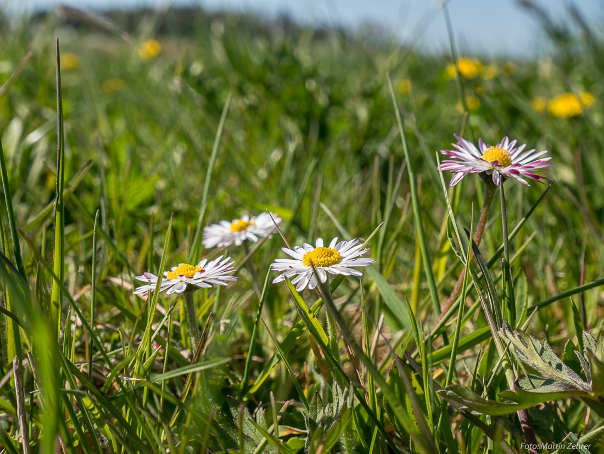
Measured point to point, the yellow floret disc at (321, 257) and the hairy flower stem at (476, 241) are 4 cm apart.
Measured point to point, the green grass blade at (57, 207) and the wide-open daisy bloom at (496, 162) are 9 cm apart.
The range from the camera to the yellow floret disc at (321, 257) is 15 cm.
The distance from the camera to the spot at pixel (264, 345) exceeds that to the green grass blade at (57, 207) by 3 cm.
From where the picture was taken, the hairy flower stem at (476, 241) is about 16 cm away.
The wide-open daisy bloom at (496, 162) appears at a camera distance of 15 cm.
